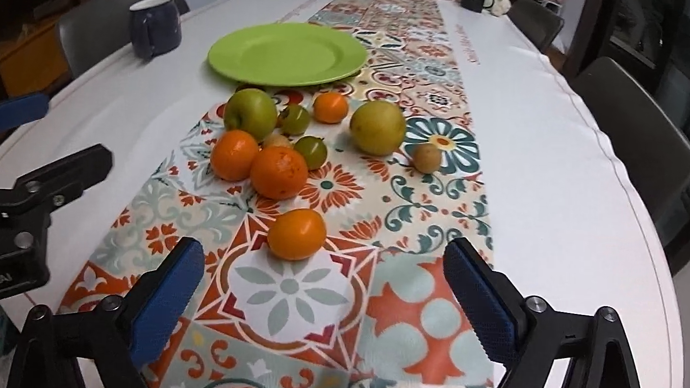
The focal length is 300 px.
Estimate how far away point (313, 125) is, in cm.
30.2
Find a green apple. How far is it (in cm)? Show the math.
Pixel: (251, 113)
Edges: (226, 103), (276, 121)
Apparent span = √((276 − 226)² + (121 − 103)²) = 53 px
True span ≈ 4.7 cm
Distance = focal length × true span ÷ apparent span = 300 × 4.7 ÷ 53 = 26.6 cm
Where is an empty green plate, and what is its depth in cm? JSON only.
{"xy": [287, 55], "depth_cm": 41.4}
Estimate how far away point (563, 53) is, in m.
1.486
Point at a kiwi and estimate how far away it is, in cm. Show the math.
Pixel: (428, 157)
Edges: (426, 142), (426, 173)
Apparent span = 173 − 142 = 31 px
True span ≈ 2.7 cm
Distance = focal length × true span ÷ apparent span = 300 × 2.7 ÷ 31 = 26.1 cm
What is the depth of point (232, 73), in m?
0.339
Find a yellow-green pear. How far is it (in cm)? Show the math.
Pixel: (378, 126)
Edges: (377, 100), (377, 157)
Apparent span = 157 − 100 = 57 px
True span ≈ 4.9 cm
Distance = focal length × true span ÷ apparent span = 300 × 4.9 ÷ 57 = 25.8 cm
